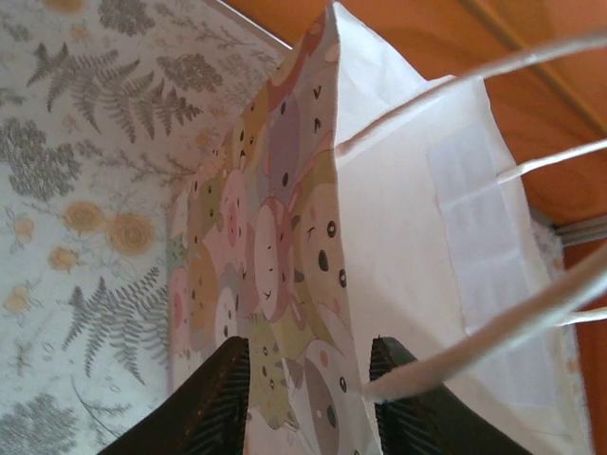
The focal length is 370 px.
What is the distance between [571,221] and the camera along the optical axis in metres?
0.841

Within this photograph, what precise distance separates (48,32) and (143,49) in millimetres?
85

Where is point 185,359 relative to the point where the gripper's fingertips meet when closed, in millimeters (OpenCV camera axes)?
(-91, 68, 183)

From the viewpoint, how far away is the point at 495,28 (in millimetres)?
485

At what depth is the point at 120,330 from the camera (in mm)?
308

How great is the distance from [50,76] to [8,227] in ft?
0.482

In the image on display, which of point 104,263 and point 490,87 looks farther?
point 490,87

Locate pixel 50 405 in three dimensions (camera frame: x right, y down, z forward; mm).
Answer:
(-186, 131, 269)

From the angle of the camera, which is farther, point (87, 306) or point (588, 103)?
point (588, 103)

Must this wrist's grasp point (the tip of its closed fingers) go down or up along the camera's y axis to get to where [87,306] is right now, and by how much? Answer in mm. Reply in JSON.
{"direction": "down", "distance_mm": 33}

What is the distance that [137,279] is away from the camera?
1.071ft

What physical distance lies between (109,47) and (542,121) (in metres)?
0.639

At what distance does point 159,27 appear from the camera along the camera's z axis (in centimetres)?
41.5

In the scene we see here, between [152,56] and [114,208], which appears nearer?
[114,208]

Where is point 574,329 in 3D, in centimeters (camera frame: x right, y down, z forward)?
(54.6, 20.8, 74.0)

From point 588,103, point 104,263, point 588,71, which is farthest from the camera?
point 588,103

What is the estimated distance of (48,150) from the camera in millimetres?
318

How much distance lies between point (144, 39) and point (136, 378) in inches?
13.62

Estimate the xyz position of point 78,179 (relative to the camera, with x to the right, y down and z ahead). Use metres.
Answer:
(-0.199, -0.041, 0.324)

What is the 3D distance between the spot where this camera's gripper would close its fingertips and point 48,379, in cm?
27.3

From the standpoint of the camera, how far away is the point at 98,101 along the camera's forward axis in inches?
13.89

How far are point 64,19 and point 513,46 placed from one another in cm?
54.5

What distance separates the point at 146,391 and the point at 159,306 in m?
0.070

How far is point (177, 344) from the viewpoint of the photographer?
29.9 centimetres

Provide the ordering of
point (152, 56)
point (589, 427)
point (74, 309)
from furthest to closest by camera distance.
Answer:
point (589, 427)
point (152, 56)
point (74, 309)

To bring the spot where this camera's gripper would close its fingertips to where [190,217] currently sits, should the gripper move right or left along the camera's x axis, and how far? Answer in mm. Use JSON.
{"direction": "left", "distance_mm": 90}

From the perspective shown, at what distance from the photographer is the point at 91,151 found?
0.337 meters
